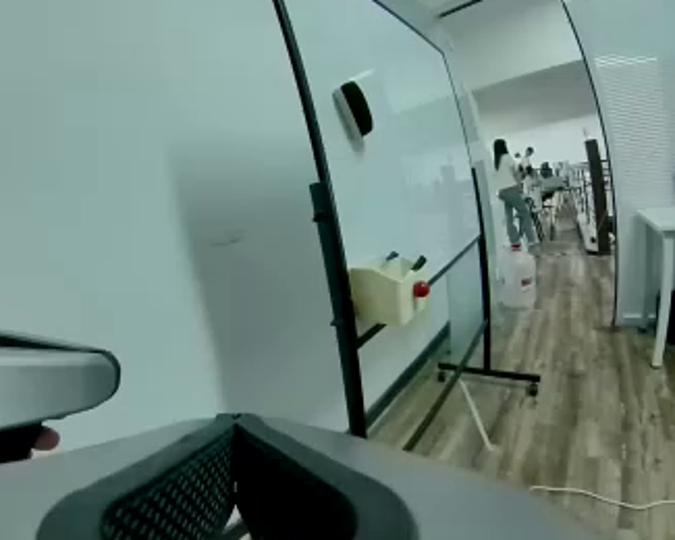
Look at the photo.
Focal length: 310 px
When you look at this photo, can you tell me which of the two, point (437, 79) or point (389, 150), is positioned farther away from the camera that took it?
Answer: point (437, 79)
Is the camera more than 20 in away from point (401, 185)?
Answer: yes
Between point (401, 185) and point (393, 412), how far is it? (in inches)
Answer: approximately 55.1 in
